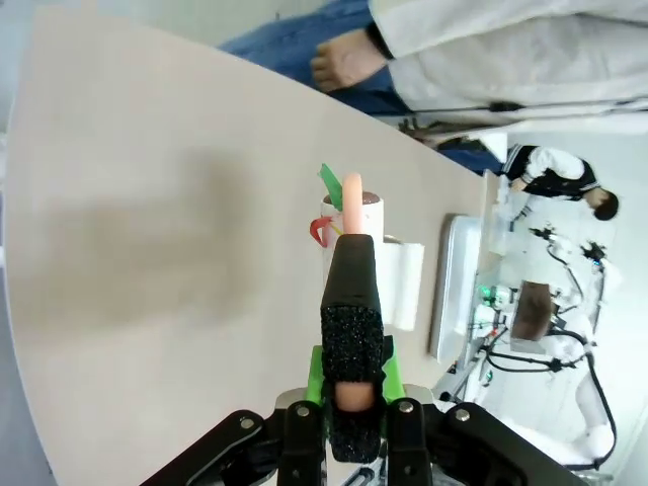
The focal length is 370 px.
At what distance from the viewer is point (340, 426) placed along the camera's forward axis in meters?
0.114

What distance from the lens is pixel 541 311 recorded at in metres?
0.880

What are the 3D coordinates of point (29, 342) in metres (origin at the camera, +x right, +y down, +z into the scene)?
(-0.186, 0.059, 0.174)

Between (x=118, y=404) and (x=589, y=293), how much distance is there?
12.758 ft

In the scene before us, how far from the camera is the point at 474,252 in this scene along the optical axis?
101.1cm

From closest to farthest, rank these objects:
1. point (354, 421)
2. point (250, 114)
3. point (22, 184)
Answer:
point (354, 421) → point (22, 184) → point (250, 114)

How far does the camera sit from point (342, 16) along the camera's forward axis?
0.543m

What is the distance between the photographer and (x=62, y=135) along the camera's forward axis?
0.580 ft

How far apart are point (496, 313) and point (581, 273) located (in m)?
1.746

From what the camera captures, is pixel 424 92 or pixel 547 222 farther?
pixel 547 222

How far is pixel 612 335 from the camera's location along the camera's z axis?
9.200 feet

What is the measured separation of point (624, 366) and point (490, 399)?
1551 millimetres

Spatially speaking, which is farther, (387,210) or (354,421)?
(387,210)

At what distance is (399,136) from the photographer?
1.786 feet

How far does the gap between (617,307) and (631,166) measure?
4.591 feet

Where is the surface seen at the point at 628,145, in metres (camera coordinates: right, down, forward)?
(3.009, -1.022, 2.635)

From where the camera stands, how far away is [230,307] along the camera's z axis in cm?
31.7

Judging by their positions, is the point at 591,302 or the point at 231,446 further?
the point at 591,302

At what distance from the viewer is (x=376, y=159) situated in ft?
1.620

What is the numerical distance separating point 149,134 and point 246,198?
10.8 centimetres

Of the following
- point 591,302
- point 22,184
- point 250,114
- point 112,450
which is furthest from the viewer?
point 591,302

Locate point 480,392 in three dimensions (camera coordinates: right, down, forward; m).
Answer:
(1.169, 1.073, 2.437)

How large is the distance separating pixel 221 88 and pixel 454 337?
3.075ft
